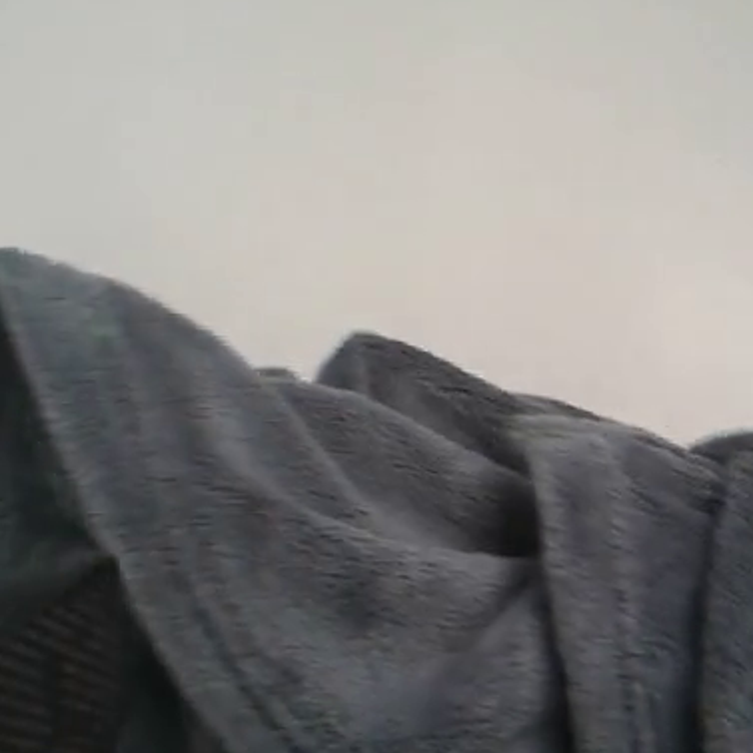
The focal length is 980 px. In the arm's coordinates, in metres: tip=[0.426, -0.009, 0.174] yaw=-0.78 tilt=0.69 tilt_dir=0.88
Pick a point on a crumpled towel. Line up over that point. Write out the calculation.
Crumpled towel: pixel (466, 624)
Going straight down, the gripper lands at: (532, 705)
Error right in the picture ≈ -0.017 m
Error up in the picture ≈ 0.018 m
Picture right, in the arm's axes = (cos(yaw), sin(yaw)) = (cos(-0.78), sin(-0.78)) = (0.711, -0.703)
Picture up, in the arm's axes = (-sin(yaw), cos(yaw)) = (0.703, 0.711)
Move = error right × picture right + error up × picture up = -0.017 × (0.711, -0.703) + 0.018 × (0.703, 0.711) = (0.001, 0.025) m
New position = tip + move = (0.426, -0.009) + (0.001, 0.025) = (0.427, 0.016) m
Distance to move = √(0.001² + 0.025²) = 0.025 m
Lined up to begin with (within 0.02 m)? 0.025 ≥ 0.02, so no
